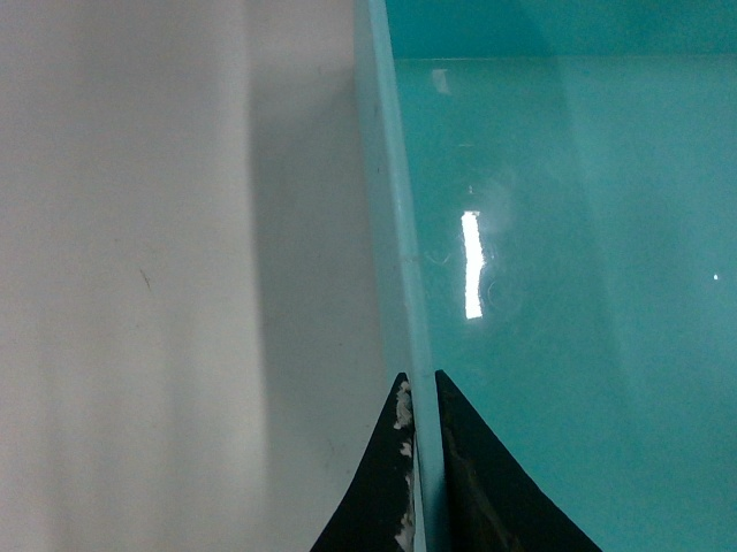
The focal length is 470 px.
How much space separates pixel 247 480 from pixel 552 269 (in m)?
0.141

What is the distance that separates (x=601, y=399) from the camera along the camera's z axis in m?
0.181

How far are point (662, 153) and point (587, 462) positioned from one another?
5.54 inches

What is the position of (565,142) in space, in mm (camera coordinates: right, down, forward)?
(83, -63, 203)

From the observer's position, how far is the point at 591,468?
0.175 meters

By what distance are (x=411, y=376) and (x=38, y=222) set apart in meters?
0.164

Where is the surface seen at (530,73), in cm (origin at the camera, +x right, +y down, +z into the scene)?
(6.9, -9.6, 20.7)

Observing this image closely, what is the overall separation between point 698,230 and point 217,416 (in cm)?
21.4

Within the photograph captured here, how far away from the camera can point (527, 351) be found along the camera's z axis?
0.592 ft

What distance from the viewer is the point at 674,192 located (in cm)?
20.5

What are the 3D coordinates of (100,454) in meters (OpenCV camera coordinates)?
(-0.095, 0.058, 0.158)

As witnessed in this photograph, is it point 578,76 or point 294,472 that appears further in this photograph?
point 578,76

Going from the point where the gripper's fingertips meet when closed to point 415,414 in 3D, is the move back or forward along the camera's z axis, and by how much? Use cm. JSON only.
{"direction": "back", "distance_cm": 2.1}

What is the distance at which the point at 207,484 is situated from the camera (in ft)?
0.525

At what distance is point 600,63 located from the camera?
0.699 feet

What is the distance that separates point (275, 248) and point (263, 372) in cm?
4.7

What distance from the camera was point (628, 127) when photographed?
209mm

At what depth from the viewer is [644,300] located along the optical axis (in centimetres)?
19.2

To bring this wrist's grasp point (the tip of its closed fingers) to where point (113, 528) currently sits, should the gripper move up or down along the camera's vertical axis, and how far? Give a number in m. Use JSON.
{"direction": "down", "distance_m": 0.059}

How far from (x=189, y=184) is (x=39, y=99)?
0.228 ft

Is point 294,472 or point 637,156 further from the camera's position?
point 637,156

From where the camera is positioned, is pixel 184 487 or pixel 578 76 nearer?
pixel 184 487

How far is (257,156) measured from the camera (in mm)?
187

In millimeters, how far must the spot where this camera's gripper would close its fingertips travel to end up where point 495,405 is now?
85

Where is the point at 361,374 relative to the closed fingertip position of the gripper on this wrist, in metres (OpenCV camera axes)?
(-0.015, 0.010, 0.073)
